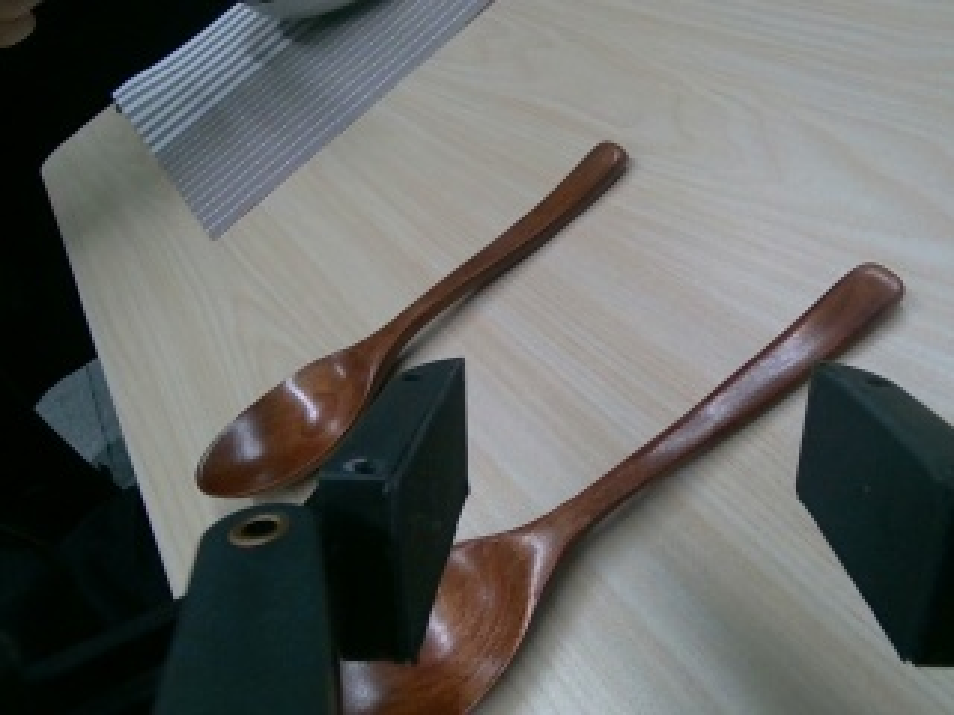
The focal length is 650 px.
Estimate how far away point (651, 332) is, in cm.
19.4
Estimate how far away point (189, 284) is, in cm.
31.6
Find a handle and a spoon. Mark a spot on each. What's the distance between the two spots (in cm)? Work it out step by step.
Handle: pixel (869, 290), depth ≈ 16.6 cm
Spoon: pixel (272, 445), depth ≈ 20.9 cm
Difference across the image ≈ 17.9 cm
Depth difference = 20.9 - 16.6 = 4.3 cm
Total distance = √(difference across the image² + depth difference²) = √(17.9² + 4.3²) = 18.4 cm
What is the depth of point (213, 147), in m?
0.394
